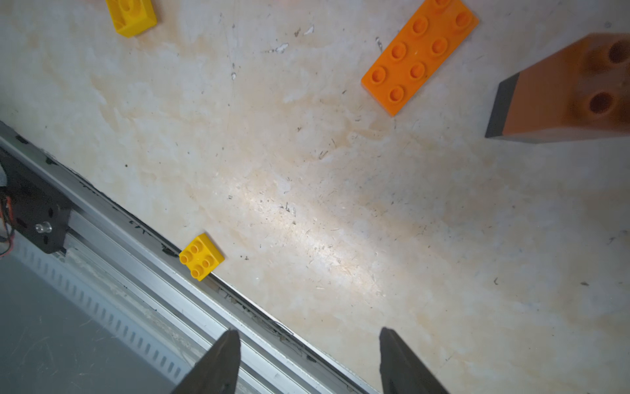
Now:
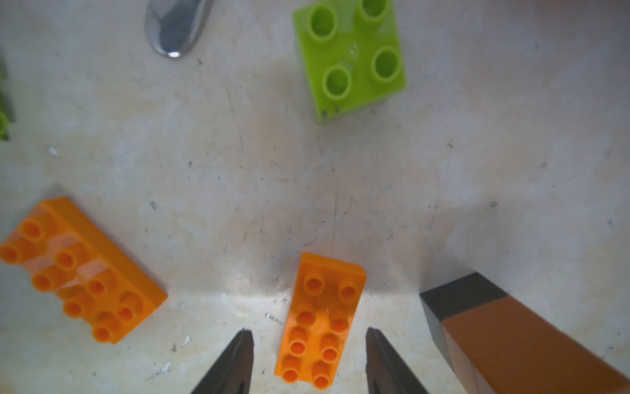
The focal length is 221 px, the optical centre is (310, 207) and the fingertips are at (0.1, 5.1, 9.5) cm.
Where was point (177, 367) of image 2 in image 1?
[289, 52]
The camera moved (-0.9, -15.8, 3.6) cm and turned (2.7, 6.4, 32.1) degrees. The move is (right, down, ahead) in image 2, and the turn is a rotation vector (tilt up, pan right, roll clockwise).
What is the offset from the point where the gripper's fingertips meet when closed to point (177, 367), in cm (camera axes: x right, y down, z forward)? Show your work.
In image 1: (289, 52)
Lens distortion: small, but non-square pixels can throw off triangulation
Depth by eye ≈ 12.8 cm
Right of the camera ≈ -7.7 cm
Down from the camera ≈ 8.6 cm
From the fingertips = (right, down, depth) - fingertips = (-7.7, 8.6, 12.8) - (0.1, 5.1, 9.5) = (-7.8, 3.5, 3.3) cm
Between the fingers? no
